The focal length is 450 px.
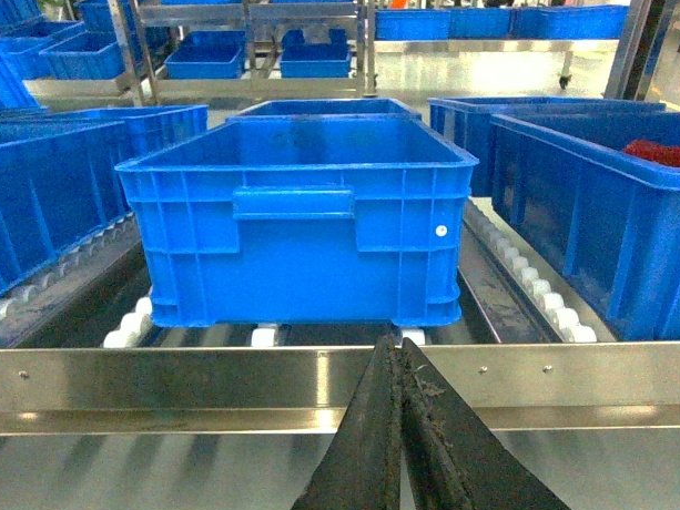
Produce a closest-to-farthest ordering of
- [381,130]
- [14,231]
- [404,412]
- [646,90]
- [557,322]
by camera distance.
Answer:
[404,412] → [557,322] → [14,231] → [381,130] → [646,90]

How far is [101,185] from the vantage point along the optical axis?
740mm

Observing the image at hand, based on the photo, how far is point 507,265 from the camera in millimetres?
614

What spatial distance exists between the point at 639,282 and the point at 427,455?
41.6 centimetres

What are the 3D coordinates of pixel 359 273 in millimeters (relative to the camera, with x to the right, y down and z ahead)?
(19, 18, 421)

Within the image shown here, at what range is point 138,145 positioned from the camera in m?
0.856

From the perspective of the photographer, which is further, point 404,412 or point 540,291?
point 540,291

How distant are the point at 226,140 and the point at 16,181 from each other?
0.942ft

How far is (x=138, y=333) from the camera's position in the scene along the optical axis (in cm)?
46.5

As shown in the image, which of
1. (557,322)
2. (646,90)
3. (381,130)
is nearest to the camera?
(557,322)

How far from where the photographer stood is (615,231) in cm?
42.5

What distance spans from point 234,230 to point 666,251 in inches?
14.80

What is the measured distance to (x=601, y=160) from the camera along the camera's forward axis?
0.436 m

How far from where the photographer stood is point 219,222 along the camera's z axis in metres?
0.400

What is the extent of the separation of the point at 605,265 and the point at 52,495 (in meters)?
0.807

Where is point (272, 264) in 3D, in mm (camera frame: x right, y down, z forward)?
(-63, 9, 418)

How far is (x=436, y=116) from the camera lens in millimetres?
1114

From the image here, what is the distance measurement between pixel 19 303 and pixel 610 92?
1206 millimetres

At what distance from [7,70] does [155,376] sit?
1154 mm

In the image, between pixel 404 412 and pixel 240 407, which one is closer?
pixel 404 412

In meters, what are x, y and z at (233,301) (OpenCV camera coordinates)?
(-0.104, 0.045, 0.437)

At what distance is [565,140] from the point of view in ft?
1.690

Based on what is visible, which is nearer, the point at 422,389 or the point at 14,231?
the point at 422,389
